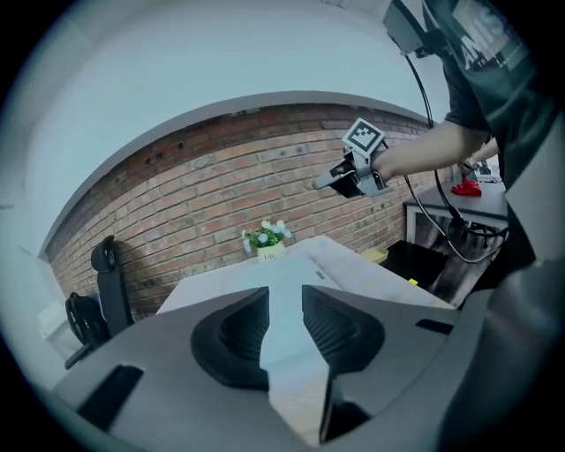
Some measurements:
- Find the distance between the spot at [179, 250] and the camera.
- In camera coordinates, the spot at [179, 250] has a depth of 551 mm.
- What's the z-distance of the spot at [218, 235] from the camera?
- The range from the camera to the spot at [218, 235] is 586 mm.
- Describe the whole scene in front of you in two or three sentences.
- You are facing a light-coloured table with a pot of white and blue flowers on it, in front of a brick wall with a pale wall above. On the right, a person in a dark shirt reaches out with a device on their hand that carries a black-and-white marker, and cables hang nearby. A black chair stands on the left, and your own dark gripper fingers are at the bottom of the view.
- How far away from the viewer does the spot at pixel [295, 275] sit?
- The distance from the camera to the spot at pixel [295, 275] is 343 mm.
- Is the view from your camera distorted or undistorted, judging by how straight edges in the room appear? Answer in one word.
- Distorted
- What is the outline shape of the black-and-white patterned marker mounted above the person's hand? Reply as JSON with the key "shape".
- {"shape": "square"}
